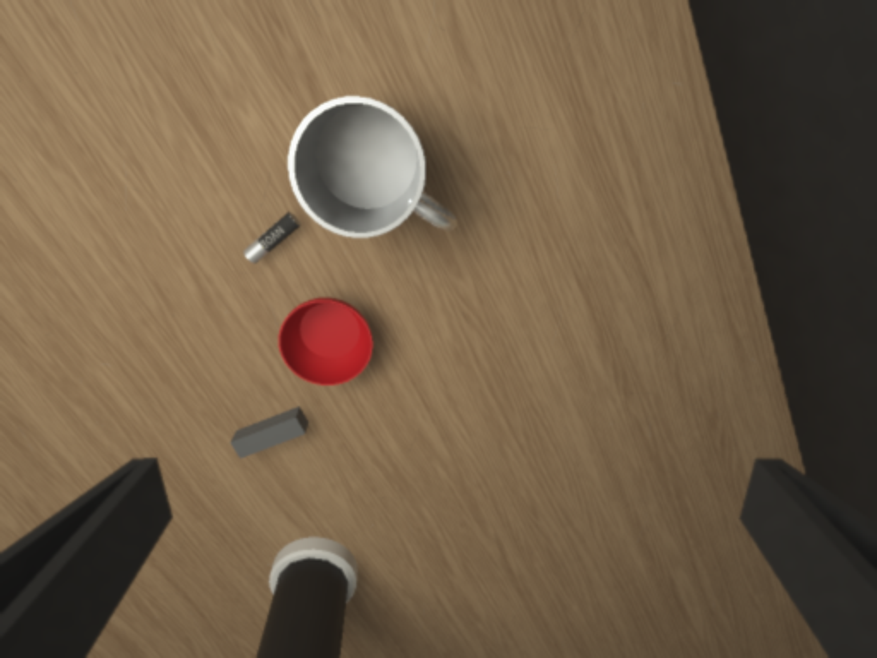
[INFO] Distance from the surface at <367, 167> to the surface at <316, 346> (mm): 163
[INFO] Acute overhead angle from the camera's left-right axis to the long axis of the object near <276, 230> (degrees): 38
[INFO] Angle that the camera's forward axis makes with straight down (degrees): 22
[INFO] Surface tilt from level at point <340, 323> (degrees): 0
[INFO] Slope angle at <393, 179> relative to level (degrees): 0
